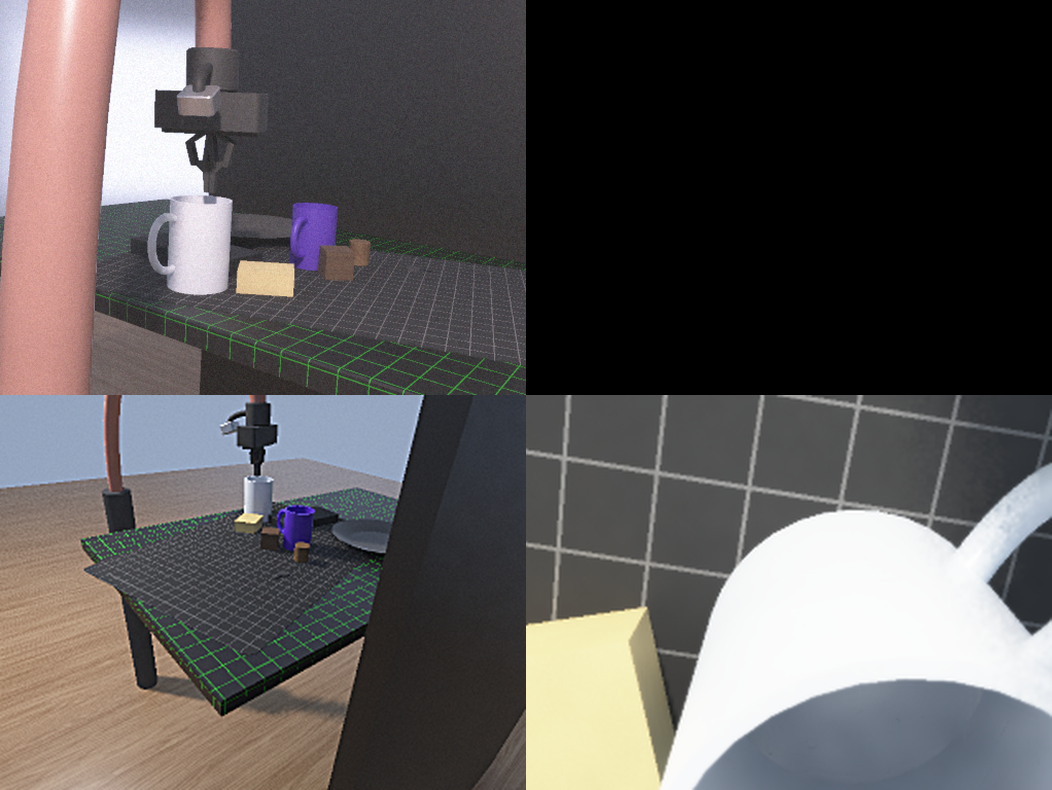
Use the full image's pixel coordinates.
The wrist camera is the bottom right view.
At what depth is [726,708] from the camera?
0.409 feet

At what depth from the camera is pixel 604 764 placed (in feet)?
0.701

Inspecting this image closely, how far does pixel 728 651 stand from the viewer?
0.509ft

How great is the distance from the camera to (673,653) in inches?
9.34

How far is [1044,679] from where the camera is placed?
0.122 m

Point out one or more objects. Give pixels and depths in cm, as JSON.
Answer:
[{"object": "mug", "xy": [919, 776], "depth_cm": 23.6}]

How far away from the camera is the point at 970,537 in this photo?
0.201 meters
